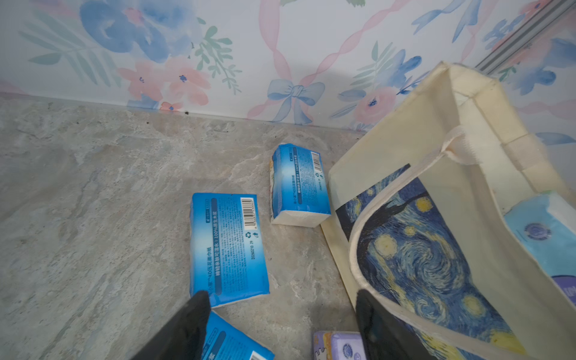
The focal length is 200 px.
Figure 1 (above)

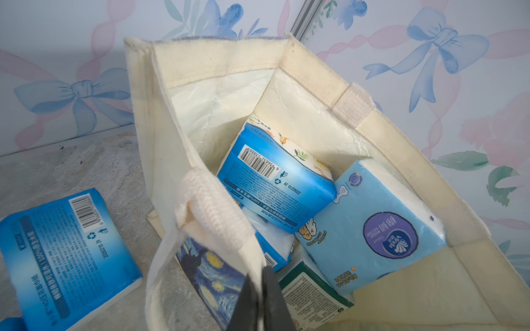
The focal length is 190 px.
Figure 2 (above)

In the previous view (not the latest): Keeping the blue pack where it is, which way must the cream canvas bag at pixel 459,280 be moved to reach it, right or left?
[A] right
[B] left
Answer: B
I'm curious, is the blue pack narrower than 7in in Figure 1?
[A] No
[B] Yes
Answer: B
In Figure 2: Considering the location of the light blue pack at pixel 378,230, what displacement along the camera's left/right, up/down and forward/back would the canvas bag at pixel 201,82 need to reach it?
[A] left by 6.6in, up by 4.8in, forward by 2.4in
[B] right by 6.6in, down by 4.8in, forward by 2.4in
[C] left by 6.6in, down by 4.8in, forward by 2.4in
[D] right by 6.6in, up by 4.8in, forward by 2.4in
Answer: B
